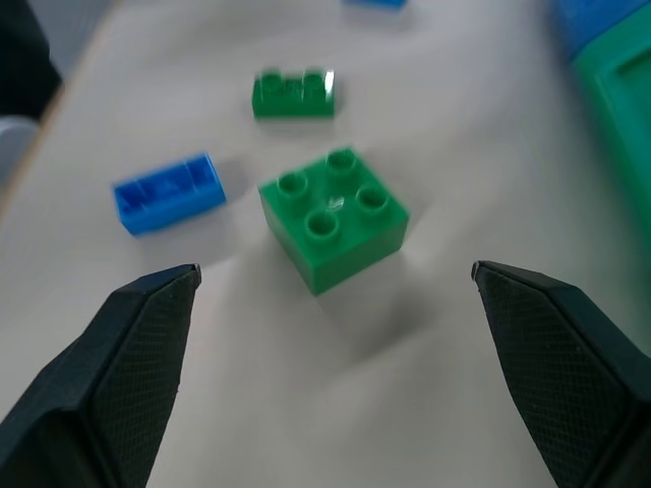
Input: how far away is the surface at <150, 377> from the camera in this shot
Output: I'd say 7.1 cm.
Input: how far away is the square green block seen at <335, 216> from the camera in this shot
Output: I'd say 11.3 cm.
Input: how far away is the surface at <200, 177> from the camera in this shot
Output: I'd say 14.3 cm.
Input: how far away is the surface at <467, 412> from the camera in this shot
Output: I'd say 9.9 cm.
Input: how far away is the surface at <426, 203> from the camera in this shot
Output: I'd say 14.0 cm.
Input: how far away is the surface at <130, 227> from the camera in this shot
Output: I'd say 13.4 cm.
